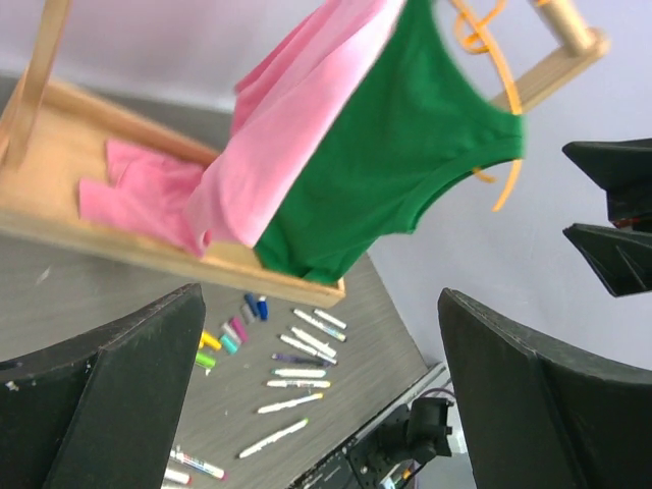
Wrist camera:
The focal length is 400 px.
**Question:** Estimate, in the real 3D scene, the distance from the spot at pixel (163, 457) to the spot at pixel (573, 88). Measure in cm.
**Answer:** approx. 87.0 centimeters

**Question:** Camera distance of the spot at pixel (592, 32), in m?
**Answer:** approx. 0.493 meters

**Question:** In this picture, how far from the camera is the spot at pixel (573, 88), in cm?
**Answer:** approx. 72.9 centimeters

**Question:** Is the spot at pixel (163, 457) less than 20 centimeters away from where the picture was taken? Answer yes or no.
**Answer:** yes

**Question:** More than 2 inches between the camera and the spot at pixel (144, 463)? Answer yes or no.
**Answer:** yes

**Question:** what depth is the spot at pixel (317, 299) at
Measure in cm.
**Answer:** approx. 74.8 centimeters

